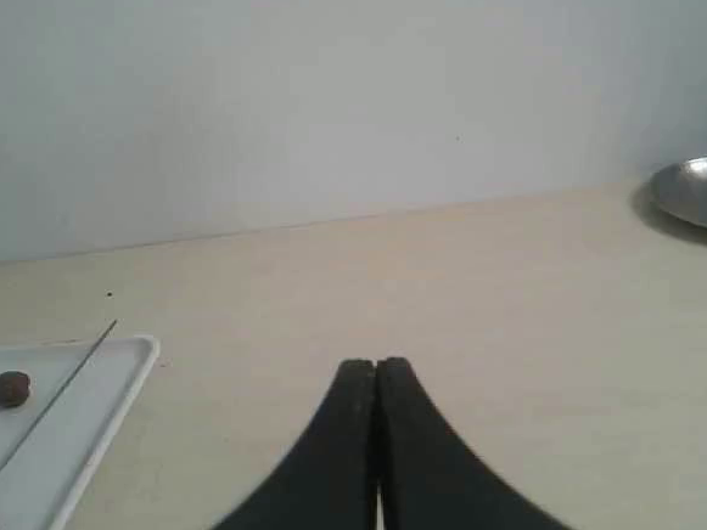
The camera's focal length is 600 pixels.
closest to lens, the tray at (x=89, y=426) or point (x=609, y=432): Point (x=609, y=432).
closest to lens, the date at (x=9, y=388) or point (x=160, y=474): Point (x=160, y=474).
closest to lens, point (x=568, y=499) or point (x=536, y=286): Point (x=568, y=499).
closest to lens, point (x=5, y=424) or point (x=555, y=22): Point (x=5, y=424).
